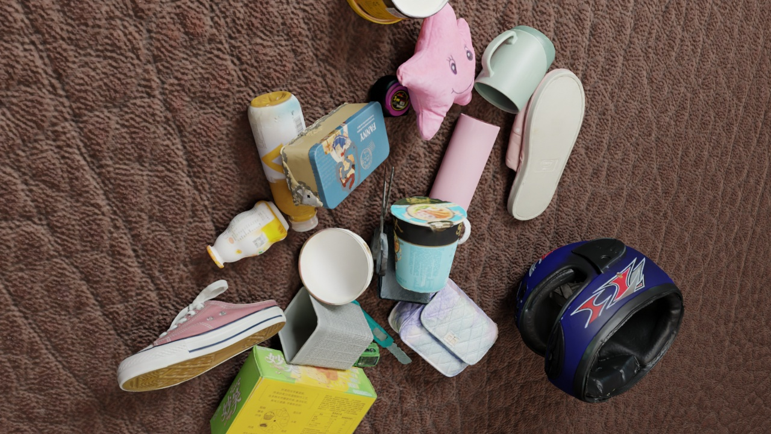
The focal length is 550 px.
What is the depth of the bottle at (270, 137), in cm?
73.9
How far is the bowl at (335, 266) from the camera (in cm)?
82.7
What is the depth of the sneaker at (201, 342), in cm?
76.7
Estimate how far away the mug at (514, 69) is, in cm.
81.5
